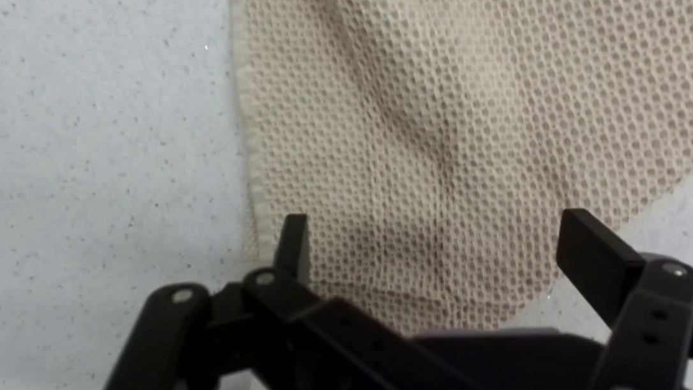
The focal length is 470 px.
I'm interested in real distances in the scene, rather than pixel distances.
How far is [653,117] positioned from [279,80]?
18.2cm

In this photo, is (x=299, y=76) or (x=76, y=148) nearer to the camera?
(x=299, y=76)

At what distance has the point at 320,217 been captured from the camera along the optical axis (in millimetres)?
250

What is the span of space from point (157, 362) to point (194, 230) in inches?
7.33

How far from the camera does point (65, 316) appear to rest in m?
0.29

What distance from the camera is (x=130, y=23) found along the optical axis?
0.811ft

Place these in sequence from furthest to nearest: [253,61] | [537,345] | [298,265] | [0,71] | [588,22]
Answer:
[0,71] > [253,61] > [588,22] > [298,265] > [537,345]

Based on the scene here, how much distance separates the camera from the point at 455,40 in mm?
224

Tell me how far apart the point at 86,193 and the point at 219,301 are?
198 millimetres

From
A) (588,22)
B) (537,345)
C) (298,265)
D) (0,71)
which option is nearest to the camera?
(537,345)

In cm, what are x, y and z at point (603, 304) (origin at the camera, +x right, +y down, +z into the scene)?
(7.3, 3.1, 13.3)

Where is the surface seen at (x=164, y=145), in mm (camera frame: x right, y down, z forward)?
(-102, -28, 260)

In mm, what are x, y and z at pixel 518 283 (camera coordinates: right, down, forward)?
(88, 45, 240)

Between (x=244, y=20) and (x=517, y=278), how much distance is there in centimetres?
19.4

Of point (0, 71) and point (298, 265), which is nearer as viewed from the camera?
point (298, 265)

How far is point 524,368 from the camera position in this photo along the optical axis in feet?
0.28

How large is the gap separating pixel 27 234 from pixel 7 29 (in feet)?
0.39

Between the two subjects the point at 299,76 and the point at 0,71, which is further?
the point at 0,71

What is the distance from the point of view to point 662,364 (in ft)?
0.25

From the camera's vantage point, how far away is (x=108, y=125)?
10.24 inches

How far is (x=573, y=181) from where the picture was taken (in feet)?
0.74

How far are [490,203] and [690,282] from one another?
0.422 feet

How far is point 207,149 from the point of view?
0.26m
